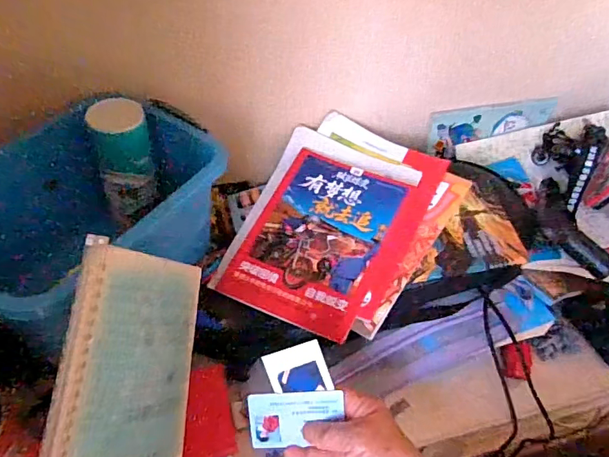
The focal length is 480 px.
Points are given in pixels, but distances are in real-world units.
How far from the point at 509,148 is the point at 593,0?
22.2 cm

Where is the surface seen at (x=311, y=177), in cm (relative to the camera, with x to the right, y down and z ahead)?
(1.0, -6.8, 63.5)

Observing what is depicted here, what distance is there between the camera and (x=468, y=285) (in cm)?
57.1

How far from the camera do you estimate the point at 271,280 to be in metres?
0.564

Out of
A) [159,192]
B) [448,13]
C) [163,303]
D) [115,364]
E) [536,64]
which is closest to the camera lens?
[115,364]

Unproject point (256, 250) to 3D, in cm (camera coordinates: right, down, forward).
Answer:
(-5.9, 2.6, 59.0)

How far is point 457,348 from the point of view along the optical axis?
1.808 feet

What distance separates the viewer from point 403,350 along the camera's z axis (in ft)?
1.807

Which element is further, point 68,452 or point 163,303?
point 163,303

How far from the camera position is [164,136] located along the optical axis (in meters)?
0.546

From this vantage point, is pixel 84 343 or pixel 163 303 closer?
pixel 84 343

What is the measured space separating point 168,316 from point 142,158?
0.207m

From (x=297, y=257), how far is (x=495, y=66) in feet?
1.312

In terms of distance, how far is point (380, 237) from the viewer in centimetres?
56.8

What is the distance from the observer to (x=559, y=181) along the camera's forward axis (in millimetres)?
687

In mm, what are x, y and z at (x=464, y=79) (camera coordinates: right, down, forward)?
(226, -211, 677)

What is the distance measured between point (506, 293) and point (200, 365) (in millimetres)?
381

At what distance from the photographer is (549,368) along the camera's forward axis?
1.971ft

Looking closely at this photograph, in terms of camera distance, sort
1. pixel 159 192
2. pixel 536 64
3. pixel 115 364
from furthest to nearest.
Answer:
1. pixel 536 64
2. pixel 159 192
3. pixel 115 364

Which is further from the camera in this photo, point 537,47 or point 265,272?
point 537,47

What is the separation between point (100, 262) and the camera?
335mm

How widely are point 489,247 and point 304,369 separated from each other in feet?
0.925

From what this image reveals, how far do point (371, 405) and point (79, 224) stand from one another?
13.62 inches
